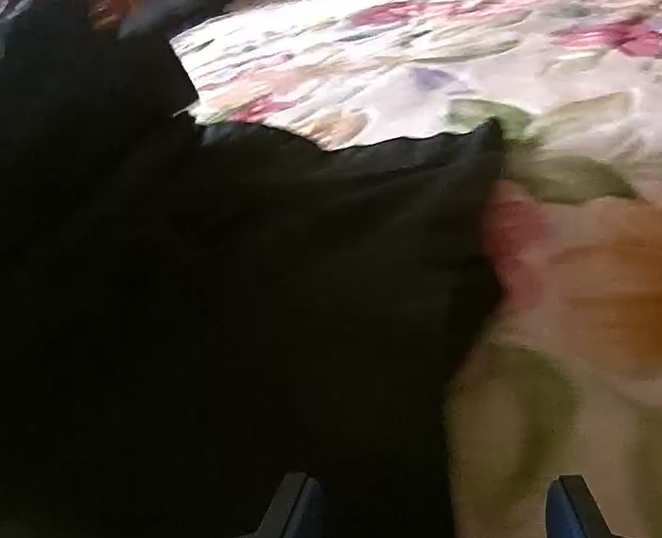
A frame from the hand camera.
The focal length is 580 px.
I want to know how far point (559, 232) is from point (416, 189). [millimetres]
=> 80 millimetres
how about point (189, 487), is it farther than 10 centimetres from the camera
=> yes
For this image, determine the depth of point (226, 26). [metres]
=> 1.240 metres
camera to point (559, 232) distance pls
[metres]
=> 0.289 metres
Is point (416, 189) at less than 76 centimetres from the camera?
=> yes
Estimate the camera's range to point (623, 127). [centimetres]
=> 37.8 centimetres
